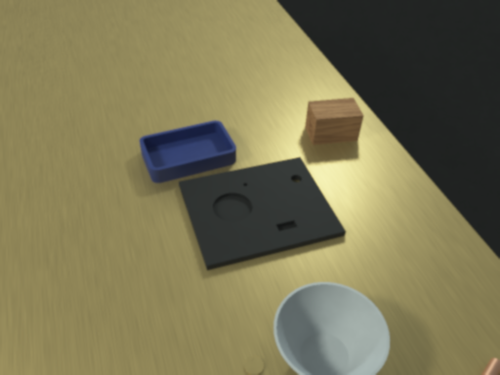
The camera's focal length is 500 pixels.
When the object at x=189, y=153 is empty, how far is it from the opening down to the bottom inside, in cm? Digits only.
2
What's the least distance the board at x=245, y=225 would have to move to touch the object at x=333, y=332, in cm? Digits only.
10
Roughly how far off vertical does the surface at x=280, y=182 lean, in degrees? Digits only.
90
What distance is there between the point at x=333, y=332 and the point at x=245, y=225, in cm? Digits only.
17
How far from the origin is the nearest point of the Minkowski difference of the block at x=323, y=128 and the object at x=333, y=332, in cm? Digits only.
29
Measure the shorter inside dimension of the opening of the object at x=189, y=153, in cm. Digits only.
7
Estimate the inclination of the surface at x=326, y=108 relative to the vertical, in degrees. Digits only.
90
